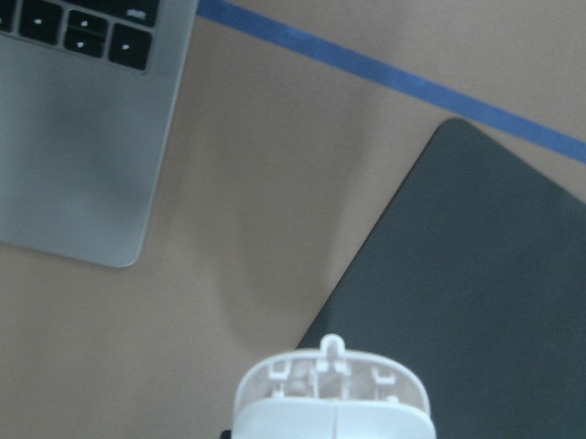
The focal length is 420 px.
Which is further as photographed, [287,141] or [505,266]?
[505,266]

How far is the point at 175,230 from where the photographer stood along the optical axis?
21.2 cm

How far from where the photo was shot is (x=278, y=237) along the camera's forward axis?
21.7cm

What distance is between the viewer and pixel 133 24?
0.618 feet

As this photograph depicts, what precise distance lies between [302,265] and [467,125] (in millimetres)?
109

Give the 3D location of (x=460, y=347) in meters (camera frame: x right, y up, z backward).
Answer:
(0.095, -0.072, -0.240)

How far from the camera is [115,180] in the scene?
20.3 centimetres

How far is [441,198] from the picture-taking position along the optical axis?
219 millimetres

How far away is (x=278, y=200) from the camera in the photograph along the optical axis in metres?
0.21

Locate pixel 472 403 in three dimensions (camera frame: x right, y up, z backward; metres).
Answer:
(0.105, -0.108, -0.250)

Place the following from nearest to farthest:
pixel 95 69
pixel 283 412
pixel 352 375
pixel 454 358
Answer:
1. pixel 283 412
2. pixel 352 375
3. pixel 95 69
4. pixel 454 358

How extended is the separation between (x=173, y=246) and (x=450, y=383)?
175mm

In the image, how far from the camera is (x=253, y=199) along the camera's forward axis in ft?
0.69

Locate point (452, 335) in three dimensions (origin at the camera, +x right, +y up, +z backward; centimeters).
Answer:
(8.9, -6.4, -23.8)

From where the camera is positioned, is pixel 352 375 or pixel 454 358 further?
pixel 454 358

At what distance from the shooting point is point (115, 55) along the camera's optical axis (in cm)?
19.0

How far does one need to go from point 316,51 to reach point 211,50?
0.05 metres

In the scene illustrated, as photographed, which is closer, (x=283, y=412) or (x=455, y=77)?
(x=283, y=412)

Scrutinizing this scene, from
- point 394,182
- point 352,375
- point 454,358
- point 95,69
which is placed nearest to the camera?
point 352,375

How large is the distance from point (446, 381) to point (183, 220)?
17.3 cm

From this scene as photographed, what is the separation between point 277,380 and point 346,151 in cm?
11.8

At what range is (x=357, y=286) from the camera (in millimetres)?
227

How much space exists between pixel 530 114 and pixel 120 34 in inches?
7.86
